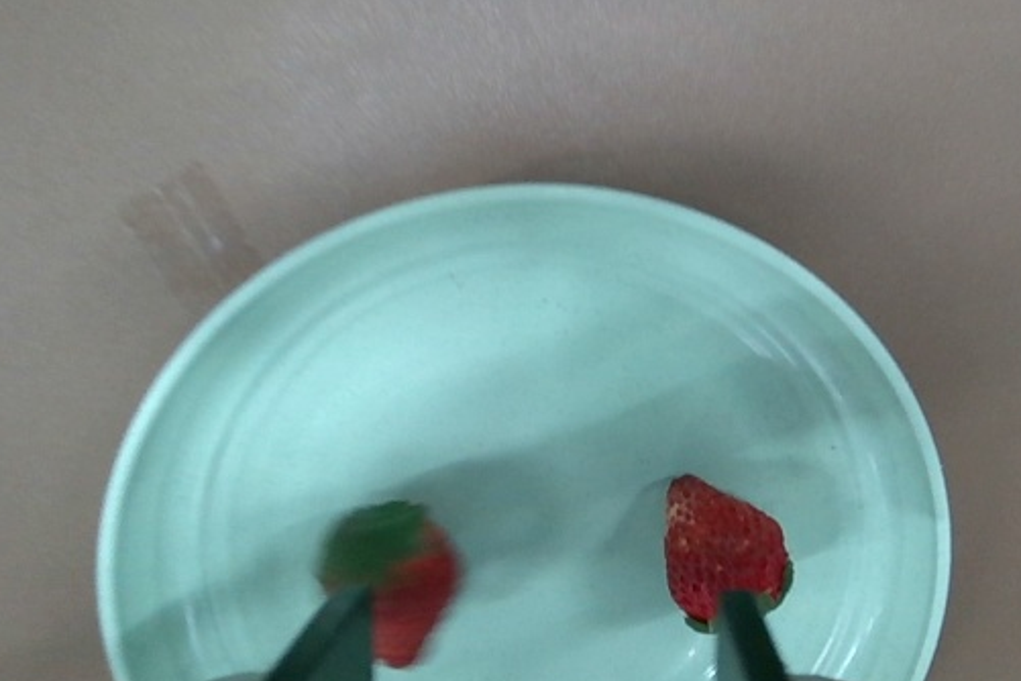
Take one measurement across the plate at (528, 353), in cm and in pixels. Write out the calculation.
True size ≈ 18.8 cm
Edge pixels: (106, 494), (946, 494)
Size in the image = 946 - 106 = 840 px
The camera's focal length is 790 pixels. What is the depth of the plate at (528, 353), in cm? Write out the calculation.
Distance = focal length × true size / size in the image = 790 × 18.8 / 840 = 17.7 cm
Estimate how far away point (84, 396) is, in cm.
19.0
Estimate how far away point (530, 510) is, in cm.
20.1
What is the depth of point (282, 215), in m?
0.185
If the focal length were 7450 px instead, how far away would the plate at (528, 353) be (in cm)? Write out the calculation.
Distance = focal length × true size / size in the image = 7450 × 18.8 / 840 = 166.7 cm
